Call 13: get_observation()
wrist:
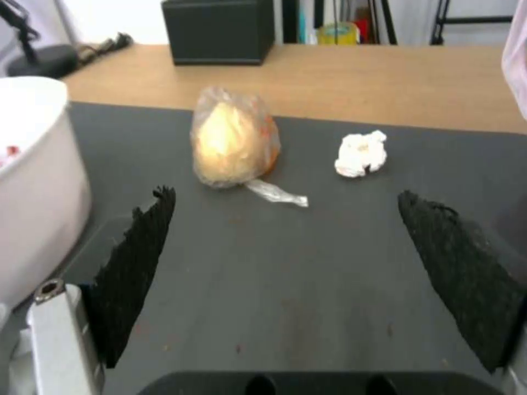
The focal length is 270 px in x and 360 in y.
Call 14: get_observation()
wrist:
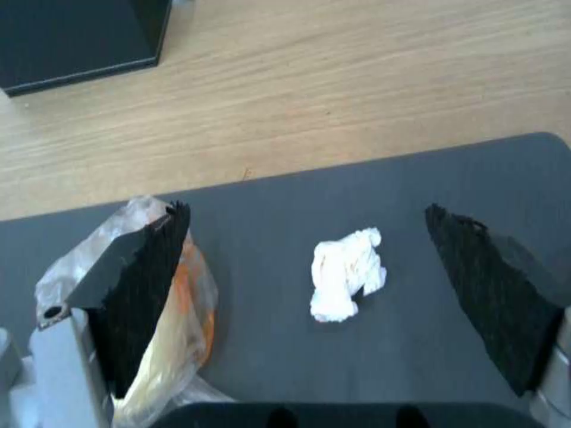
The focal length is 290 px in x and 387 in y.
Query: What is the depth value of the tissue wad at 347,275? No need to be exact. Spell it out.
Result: Nineteen centimetres
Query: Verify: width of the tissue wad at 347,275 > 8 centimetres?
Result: No
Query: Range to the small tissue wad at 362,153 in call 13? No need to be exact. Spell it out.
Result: Twenty-nine centimetres
